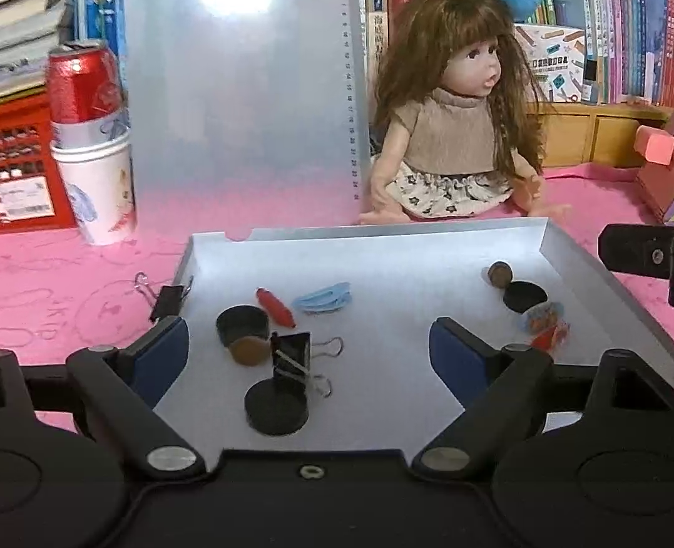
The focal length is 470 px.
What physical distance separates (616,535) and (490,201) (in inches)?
16.93

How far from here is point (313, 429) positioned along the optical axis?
0.775ft

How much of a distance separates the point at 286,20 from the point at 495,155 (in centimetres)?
24.2

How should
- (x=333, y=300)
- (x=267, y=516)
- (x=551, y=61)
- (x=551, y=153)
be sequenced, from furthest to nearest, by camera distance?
(x=551, y=153) → (x=551, y=61) → (x=333, y=300) → (x=267, y=516)

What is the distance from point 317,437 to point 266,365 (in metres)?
0.058

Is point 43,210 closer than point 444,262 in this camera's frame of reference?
No

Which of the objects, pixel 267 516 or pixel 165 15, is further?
pixel 165 15

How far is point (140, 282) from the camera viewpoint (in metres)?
0.348

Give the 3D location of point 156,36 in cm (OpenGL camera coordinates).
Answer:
(-16.6, 21.5, -36.6)

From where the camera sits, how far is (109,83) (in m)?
0.331

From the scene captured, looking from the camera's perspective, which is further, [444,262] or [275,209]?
[275,209]

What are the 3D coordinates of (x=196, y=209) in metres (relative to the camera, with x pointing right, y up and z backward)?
(-0.128, 0.057, -0.410)

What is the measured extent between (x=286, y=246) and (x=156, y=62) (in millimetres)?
212

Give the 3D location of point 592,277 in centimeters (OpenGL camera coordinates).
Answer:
(19.2, -0.8, -31.5)

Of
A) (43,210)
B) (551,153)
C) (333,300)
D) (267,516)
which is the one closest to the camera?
(267,516)

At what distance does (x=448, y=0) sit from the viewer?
14.11 inches

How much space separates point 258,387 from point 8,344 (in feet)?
0.629

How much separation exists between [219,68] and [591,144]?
0.479m

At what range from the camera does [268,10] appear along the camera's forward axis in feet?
1.240

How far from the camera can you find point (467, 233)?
0.370 metres

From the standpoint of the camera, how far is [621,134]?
539 mm

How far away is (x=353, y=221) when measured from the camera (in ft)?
1.416

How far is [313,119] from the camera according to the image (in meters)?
0.412
